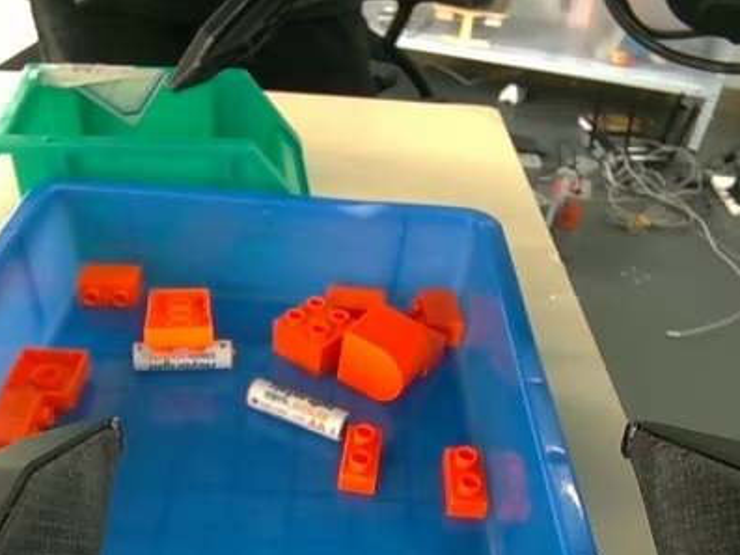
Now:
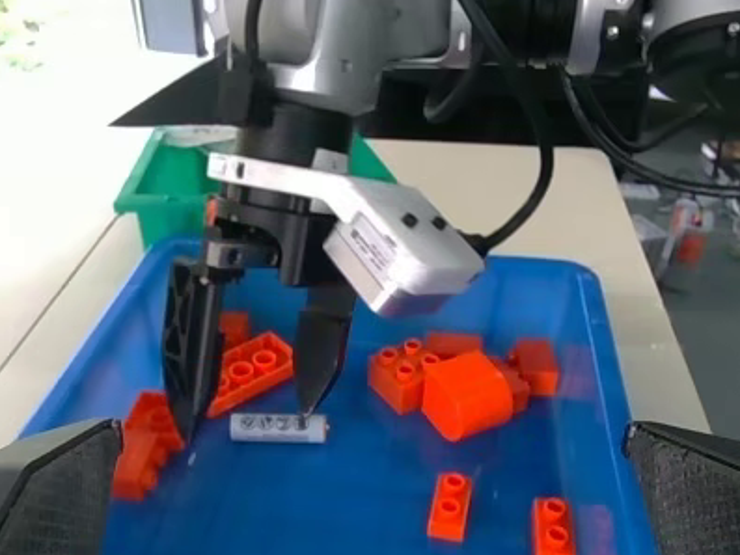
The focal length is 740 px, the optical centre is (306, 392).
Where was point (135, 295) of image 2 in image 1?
[12, 242]
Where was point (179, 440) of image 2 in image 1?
[68, 398]
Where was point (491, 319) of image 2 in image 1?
[394, 270]
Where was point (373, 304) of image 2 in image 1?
moved
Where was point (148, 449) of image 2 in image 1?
[32, 408]
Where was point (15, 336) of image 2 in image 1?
out of view
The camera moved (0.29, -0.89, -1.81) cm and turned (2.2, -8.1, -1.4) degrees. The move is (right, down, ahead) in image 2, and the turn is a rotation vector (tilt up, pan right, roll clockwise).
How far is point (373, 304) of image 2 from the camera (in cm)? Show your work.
In image 1: it moved, so can't triangulate
Depth ≈ 25.3 cm
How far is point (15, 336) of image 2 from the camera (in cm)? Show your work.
In image 1: out of view, so can't triangulate
Depth ≈ 44.2 cm
